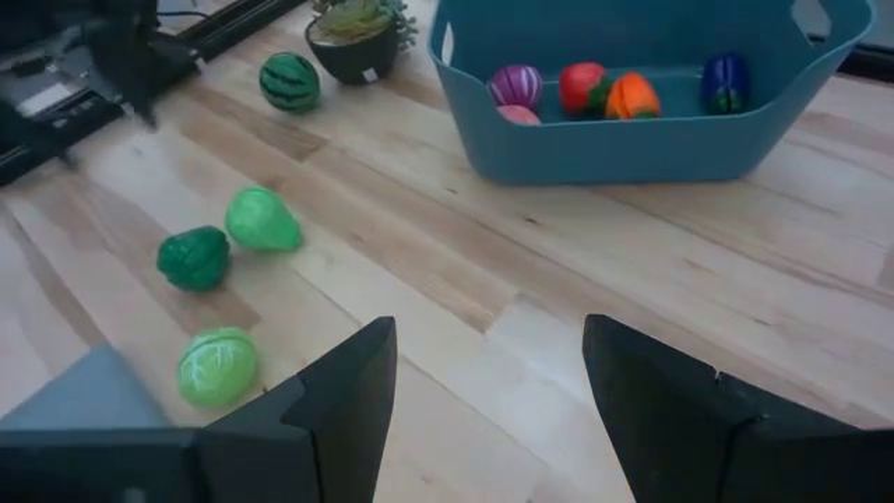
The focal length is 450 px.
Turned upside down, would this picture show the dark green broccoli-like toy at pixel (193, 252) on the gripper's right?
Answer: yes
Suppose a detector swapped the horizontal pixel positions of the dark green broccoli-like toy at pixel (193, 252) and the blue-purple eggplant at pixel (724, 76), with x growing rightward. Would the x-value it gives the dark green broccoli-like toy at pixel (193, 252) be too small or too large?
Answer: too large
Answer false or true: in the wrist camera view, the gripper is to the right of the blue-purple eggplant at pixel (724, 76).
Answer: false
